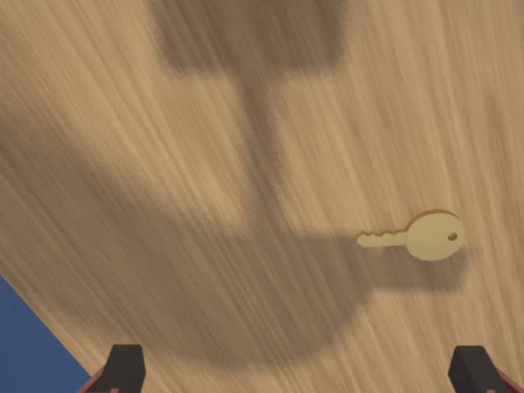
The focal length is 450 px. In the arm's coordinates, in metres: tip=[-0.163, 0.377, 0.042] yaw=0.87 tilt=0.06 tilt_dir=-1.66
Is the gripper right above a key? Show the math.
Key: at (422, 236)
Going straight down, the gripper lands at: (294, 215)
Gap right in the image ≈ 0.055 m
Gap up in the image ≈ -0.006 m
Image right, in the arm's axes = (cos(yaw), sin(yaw)) = (cos(0.87), sin(0.87)) = (0.645, 0.764)
Image up, in the arm's axes = (-sin(yaw), cos(yaw)) = (-0.764, 0.645)
Move = gap right · image right + gap up · image up = 0.055 · (0.645, 0.764) + (-0.006) · (-0.764, 0.645) = (0.040, 0.038) m
Target = tip + move = (-0.163, 0.377) + (0.040, 0.038) = (-0.123, 0.415) m
Distance to move = √(0.040² + 0.038²) = 0.055 m
Lined up (within 0.02 m)? 0.055 ≥ 0.02, so no
